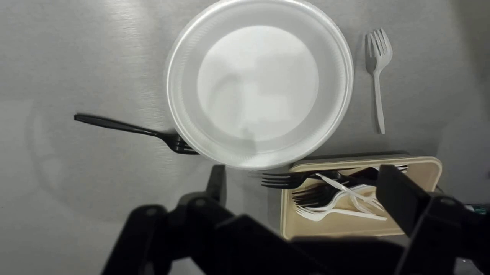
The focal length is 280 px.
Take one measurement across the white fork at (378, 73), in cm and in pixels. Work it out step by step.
Actual span: about 13.3 cm
Edges: (378, 29), (378, 126)
Apparent span = 126 - 29 = 97 px
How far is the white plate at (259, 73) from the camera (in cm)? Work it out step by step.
Actual span: about 22.4 cm
Edges: (166, 84), (352, 84)
Apparent span = 352 - 166 = 186 px
Depth = focal length * actual span / apparent span = 280 * 22.4 / 186 = 33.7 cm
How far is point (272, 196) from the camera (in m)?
0.459
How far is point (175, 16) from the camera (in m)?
0.309
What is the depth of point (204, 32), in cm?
31.8
